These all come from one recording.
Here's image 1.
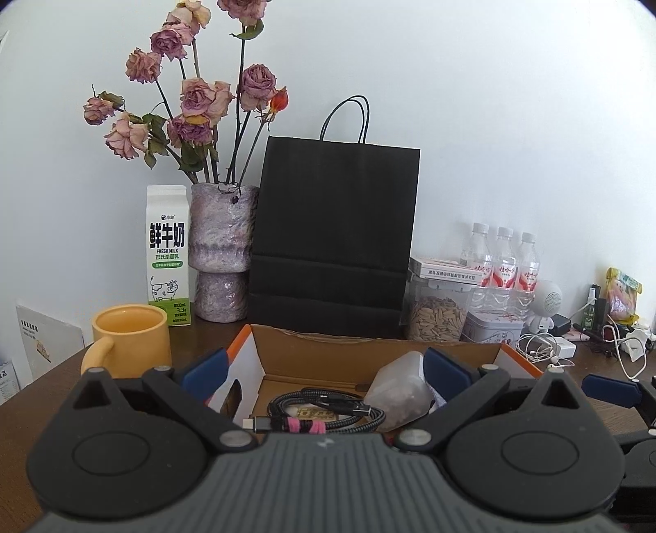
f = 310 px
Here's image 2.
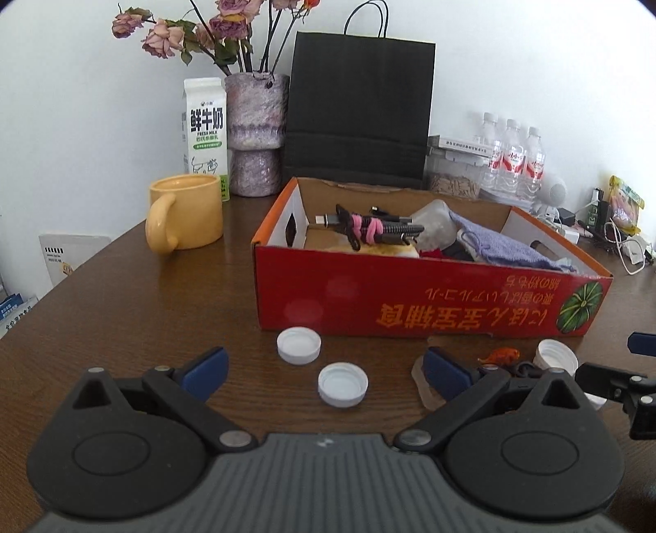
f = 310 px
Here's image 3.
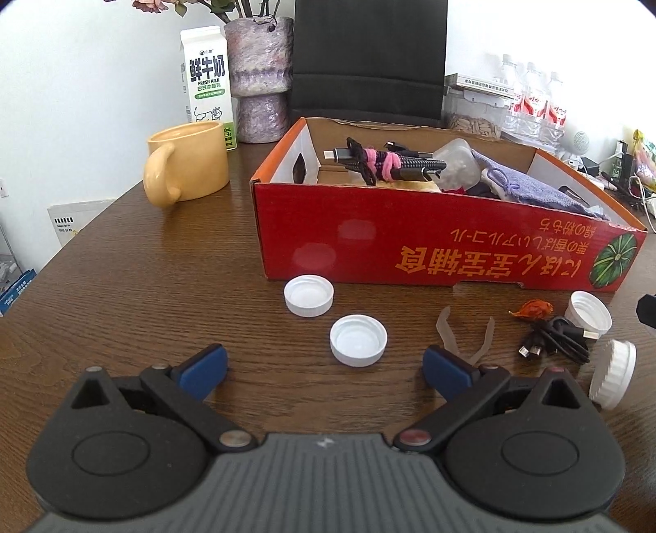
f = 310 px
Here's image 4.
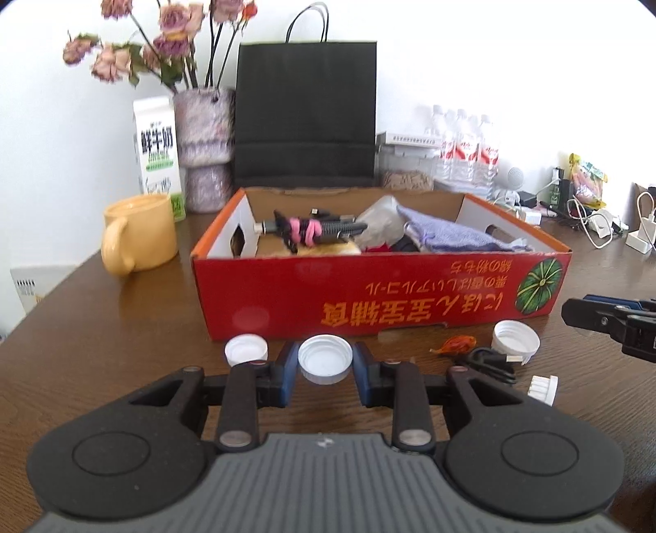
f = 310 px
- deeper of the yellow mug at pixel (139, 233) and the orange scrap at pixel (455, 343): The yellow mug
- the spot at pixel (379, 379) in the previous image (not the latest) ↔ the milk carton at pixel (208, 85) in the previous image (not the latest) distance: 48.9 centimeters
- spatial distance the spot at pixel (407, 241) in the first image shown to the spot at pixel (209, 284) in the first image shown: 33.9 centimeters
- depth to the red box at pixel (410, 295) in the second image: 20.4 centimeters
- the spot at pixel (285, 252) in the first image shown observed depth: 48.8 centimeters
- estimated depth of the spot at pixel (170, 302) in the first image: 45.6 centimeters
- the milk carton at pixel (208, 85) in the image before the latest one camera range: 40.0 centimeters
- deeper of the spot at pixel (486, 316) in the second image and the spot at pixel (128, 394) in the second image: The spot at pixel (486, 316) in the second image
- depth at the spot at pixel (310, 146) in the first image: 46.6 centimeters
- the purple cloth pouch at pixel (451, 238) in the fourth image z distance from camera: 24.5 centimeters
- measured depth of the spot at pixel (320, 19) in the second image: 47.7 centimeters
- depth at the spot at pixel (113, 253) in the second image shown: 32.4 centimeters
